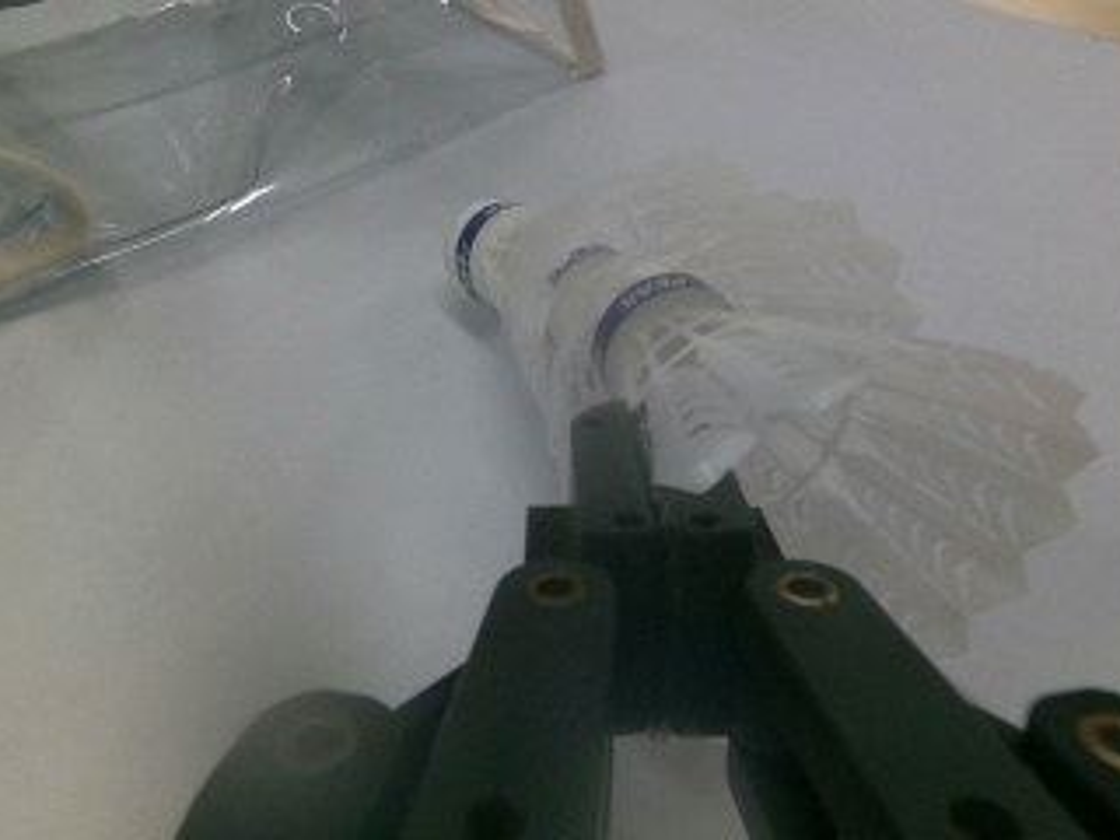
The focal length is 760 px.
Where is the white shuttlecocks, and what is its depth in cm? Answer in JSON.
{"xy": [736, 351], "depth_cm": 11.6}
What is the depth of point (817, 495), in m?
0.125
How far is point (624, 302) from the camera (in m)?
0.133
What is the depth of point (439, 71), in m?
0.291
